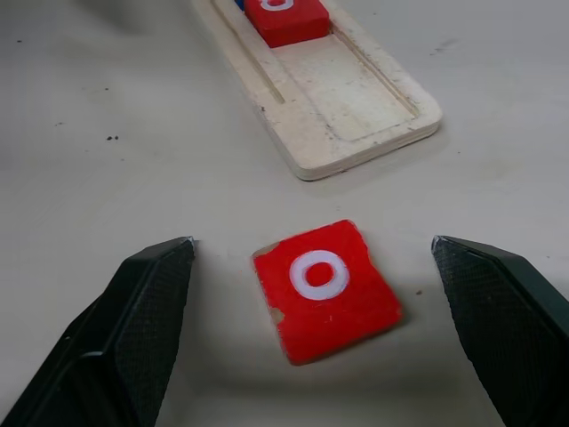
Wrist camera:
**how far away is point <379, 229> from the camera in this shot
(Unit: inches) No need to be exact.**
4 inches

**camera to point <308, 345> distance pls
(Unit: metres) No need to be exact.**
0.08 metres

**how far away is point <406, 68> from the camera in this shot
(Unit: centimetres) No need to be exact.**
14 centimetres

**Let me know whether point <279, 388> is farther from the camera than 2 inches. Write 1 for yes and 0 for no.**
1

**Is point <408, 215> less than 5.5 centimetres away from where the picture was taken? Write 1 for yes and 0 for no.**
0

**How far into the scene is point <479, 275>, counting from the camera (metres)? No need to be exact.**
0.08 metres

